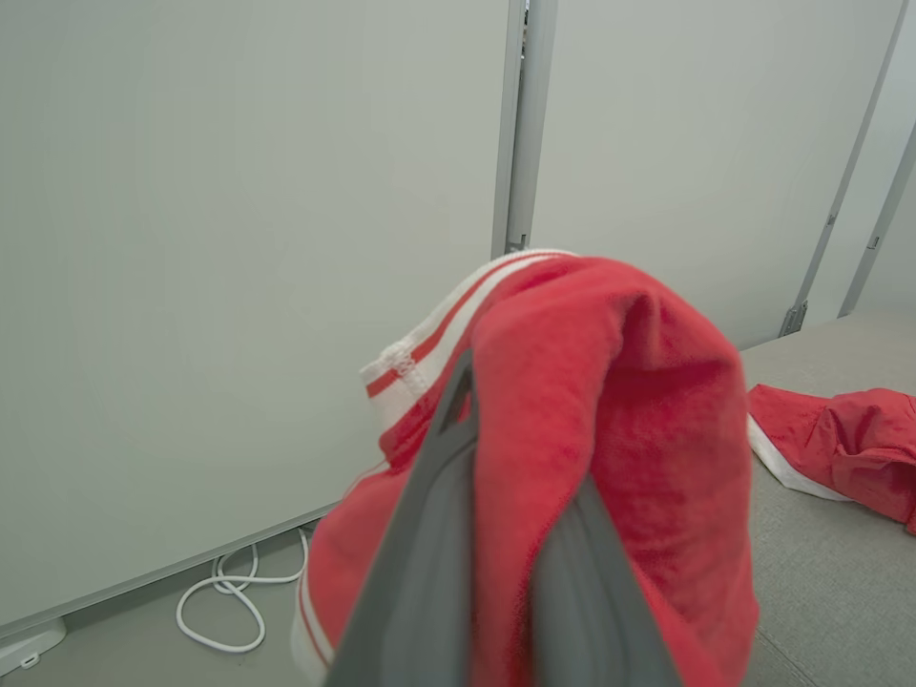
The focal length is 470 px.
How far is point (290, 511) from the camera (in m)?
0.733
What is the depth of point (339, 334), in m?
0.657
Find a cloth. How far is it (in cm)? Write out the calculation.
Position in the image: (864, 442)
Opposite edges: (840, 496), (881, 388)
Size in pixels = sqrt((881 - 840)**2 + (496 - 388)**2) = 116 px
Real size ~ 11.1 cm
Distance = focal length * real size / size in pixels = 470 * 11.1 / 116 = 45.0 cm
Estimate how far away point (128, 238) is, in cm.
47.4
